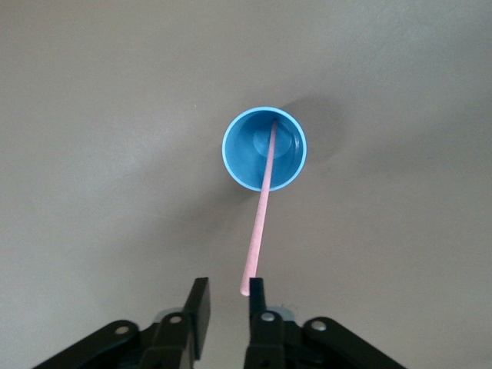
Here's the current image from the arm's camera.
If the hand keeps moving straight where it points, how far until the fingertips are level with the blue cup at pixel [247, 137]?
21.5 cm
Would you say the blue cup at pixel [247, 137] is left or right of the gripper?
right
gripper cam: up or down to line up with the blue cup at pixel [247, 137]?
up
